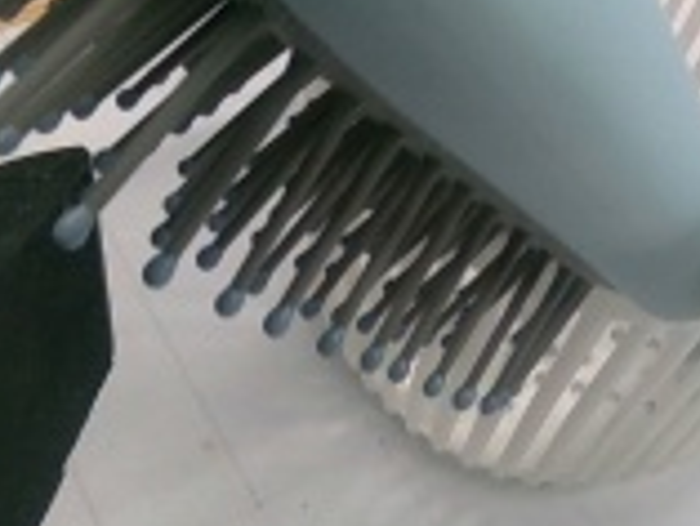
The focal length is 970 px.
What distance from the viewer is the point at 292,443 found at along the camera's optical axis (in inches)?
8.30

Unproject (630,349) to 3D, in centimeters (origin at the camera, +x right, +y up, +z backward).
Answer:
(4.4, -1.4, -14.9)

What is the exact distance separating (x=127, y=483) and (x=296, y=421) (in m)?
0.038

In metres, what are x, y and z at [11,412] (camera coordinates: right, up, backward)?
(-0.029, -0.013, -0.085)

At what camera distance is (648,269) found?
0.319 feet

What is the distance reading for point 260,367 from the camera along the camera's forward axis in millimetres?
220

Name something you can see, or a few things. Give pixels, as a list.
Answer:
- brush (425, 11)

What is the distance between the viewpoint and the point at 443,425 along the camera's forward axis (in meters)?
0.198

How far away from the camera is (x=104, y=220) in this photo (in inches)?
9.32

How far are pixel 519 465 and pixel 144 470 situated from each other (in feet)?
0.257

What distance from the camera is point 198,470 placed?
0.206m

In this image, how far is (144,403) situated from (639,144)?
154 millimetres

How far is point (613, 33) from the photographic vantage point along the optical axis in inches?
2.88

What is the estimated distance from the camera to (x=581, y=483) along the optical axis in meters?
0.207
